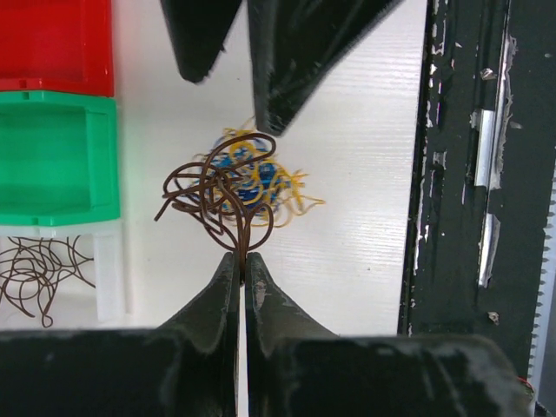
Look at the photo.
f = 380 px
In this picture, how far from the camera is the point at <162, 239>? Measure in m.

0.401

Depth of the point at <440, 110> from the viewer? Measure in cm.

36.4

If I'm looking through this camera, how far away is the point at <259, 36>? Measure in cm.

10.5

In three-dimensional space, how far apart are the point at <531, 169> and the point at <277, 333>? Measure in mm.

376

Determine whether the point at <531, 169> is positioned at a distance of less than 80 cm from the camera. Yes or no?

yes

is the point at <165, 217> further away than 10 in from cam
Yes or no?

yes

